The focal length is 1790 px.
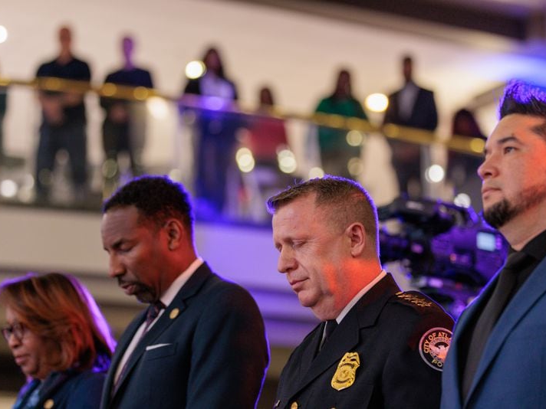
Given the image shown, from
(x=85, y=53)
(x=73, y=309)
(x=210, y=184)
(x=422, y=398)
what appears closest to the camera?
(x=422, y=398)

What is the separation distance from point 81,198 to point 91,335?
8274mm

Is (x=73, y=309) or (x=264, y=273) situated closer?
(x=73, y=309)

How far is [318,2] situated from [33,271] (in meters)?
9.35

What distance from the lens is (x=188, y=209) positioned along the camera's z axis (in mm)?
5892

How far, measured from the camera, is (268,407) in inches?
622

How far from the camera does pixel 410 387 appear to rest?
4071 millimetres

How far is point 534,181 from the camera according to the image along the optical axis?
3.88m

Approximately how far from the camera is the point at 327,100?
16.0 meters

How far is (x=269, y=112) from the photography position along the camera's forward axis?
15.0 m

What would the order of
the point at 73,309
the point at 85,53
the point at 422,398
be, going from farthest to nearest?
the point at 85,53 → the point at 73,309 → the point at 422,398

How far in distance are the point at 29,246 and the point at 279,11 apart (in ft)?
29.9

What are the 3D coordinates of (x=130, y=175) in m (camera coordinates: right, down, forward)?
(-1.09, -0.22, 13.71)

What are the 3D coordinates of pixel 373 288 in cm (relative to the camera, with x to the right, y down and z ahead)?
(25, 21, 450)

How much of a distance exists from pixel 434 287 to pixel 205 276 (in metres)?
1.48

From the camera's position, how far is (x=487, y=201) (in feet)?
12.9

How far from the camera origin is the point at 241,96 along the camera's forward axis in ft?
79.5

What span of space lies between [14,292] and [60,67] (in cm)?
862

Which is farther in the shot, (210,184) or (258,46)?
(258,46)

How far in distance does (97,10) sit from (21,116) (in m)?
9.07

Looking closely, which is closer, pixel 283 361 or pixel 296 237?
pixel 296 237

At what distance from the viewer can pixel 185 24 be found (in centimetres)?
2320

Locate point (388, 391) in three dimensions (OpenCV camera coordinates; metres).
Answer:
(0.26, 0.43, 4.09)
